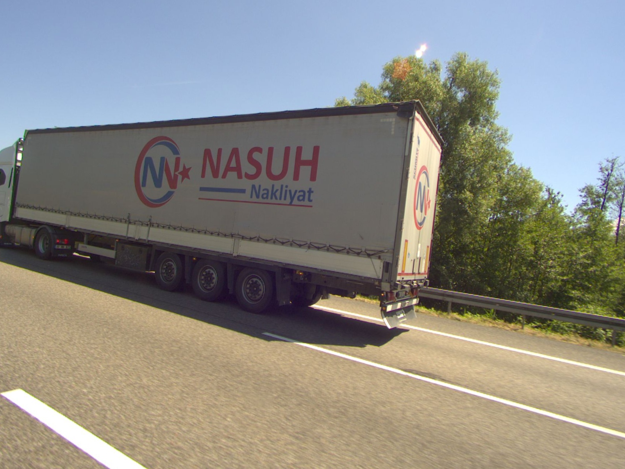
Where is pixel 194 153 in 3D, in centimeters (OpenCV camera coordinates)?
(-279, -185, 901)

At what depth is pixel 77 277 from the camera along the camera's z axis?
944 cm

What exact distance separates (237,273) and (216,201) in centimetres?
168

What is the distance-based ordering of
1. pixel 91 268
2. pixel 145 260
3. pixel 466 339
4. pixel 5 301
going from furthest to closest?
pixel 91 268
pixel 145 260
pixel 466 339
pixel 5 301

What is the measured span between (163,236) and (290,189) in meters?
3.72

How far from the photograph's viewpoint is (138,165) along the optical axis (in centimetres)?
997

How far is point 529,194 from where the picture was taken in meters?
24.1

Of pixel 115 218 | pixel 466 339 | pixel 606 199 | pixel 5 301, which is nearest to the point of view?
pixel 5 301

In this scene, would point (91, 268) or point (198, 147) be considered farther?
point (91, 268)

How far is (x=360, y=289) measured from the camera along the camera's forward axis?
24.0 feet

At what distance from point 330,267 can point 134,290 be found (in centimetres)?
478

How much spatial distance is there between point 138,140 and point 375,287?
7352 millimetres

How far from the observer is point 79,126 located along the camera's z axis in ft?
37.5

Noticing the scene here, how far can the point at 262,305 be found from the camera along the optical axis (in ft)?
30.4

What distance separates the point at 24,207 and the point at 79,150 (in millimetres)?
3512

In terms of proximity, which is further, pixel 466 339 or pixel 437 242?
pixel 466 339

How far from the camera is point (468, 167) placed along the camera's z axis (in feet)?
24.4

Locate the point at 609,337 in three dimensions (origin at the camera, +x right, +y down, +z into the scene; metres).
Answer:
(9.16, 3.06, 12.40)

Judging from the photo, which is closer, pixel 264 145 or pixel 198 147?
pixel 264 145

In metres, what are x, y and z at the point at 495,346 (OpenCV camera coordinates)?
(3.79, 2.24, 8.17)

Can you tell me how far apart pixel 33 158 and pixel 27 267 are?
5.07 meters

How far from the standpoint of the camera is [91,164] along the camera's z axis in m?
11.0

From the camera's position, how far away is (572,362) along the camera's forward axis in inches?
300
